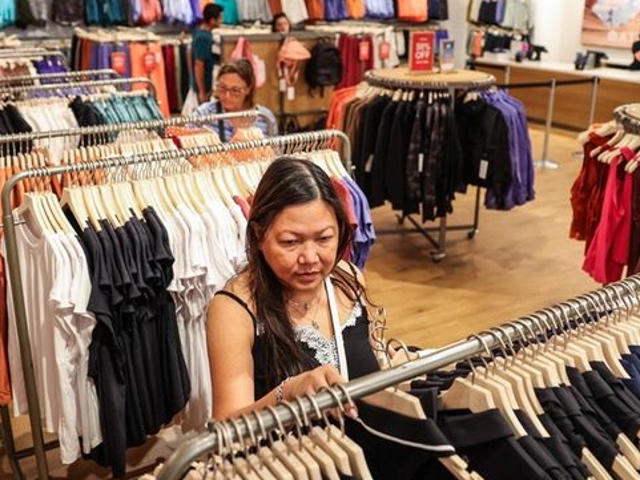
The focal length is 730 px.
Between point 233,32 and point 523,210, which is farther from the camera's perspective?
point 233,32

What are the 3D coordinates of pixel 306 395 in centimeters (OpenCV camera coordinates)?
(-2, 27, 123)

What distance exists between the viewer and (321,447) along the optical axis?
1.24m

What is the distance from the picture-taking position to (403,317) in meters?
4.77

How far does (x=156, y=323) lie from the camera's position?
2521 mm

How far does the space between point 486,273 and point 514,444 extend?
14.2 ft

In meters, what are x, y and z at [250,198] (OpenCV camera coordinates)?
(-0.26, -0.16, 2.74)

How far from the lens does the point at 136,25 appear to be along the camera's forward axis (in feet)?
35.8

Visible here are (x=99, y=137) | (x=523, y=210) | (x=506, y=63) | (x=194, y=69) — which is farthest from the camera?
(x=506, y=63)

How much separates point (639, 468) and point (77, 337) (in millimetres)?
1711

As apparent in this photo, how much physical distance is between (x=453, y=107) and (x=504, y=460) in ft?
14.0

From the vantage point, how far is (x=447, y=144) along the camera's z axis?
5320 millimetres

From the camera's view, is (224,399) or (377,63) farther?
(377,63)

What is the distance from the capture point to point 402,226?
21.5ft

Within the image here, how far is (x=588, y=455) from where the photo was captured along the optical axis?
4.52 feet

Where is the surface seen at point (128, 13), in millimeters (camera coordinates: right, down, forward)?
(-2827, -3333, 10722)

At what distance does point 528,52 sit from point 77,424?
413 inches

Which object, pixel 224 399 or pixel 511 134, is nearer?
pixel 224 399

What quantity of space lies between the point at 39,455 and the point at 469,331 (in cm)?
277

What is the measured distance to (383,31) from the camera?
33.1 feet

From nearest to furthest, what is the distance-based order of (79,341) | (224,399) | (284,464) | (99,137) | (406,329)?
(284,464), (224,399), (79,341), (99,137), (406,329)

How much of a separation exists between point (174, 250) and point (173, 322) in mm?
261

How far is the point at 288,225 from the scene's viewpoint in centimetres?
184
